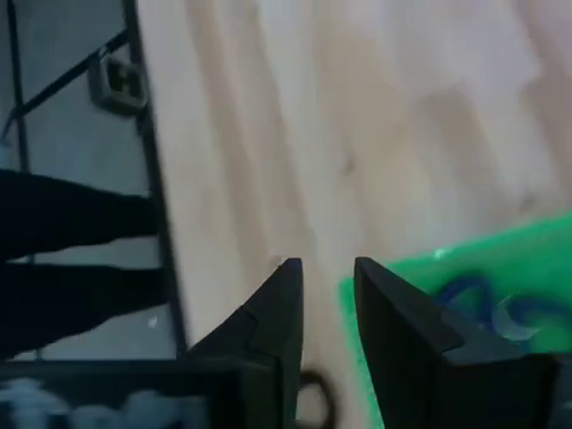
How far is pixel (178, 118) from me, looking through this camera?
38.1 cm

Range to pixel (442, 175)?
25.7 cm

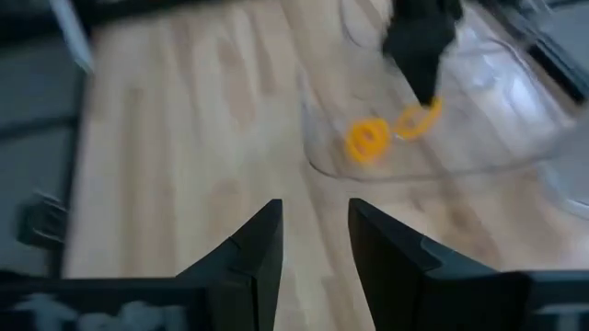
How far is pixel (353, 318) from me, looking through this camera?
32.0 cm

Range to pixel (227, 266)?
6.1 cm

